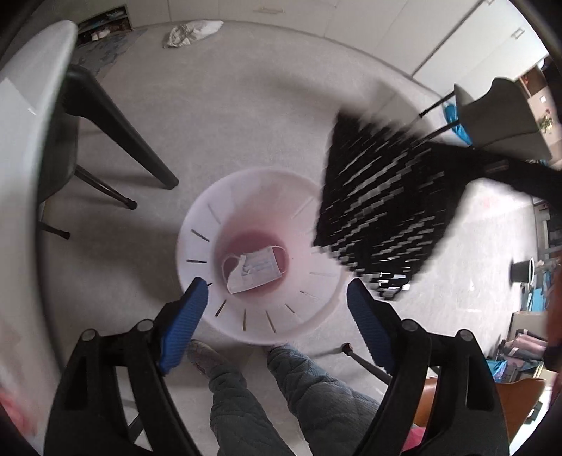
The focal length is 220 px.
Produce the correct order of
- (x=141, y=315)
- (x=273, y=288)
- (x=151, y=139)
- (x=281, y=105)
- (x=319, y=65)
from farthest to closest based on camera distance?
(x=319, y=65) → (x=281, y=105) → (x=151, y=139) → (x=141, y=315) → (x=273, y=288)

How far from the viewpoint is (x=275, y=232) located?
50.5 centimetres

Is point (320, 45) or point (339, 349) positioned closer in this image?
point (339, 349)

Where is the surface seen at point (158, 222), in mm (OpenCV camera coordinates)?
(-483, -22, 759)

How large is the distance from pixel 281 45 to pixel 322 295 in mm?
1471

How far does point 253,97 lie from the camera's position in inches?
36.47

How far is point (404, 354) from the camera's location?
61mm

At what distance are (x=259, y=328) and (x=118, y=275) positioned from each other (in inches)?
28.86

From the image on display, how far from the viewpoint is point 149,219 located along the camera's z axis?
753mm

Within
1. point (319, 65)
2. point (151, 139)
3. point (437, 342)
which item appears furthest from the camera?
point (319, 65)

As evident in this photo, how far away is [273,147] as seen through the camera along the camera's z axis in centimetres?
89.7

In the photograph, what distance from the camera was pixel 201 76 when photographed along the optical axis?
2.952ft

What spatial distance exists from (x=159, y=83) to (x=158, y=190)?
26.06 inches

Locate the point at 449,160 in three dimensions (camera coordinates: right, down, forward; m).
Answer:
(0.082, -0.033, 0.078)

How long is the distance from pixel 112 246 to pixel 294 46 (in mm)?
1539

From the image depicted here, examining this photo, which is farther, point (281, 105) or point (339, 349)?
point (281, 105)

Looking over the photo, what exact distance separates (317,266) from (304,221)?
0.088 metres

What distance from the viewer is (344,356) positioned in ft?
2.640

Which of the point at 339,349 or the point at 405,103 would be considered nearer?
the point at 339,349

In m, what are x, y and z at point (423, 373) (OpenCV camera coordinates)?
(0.050, 0.051, 0.051)

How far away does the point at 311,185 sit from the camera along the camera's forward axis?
0.319 metres

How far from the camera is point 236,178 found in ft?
1.016

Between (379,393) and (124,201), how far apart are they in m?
1.480
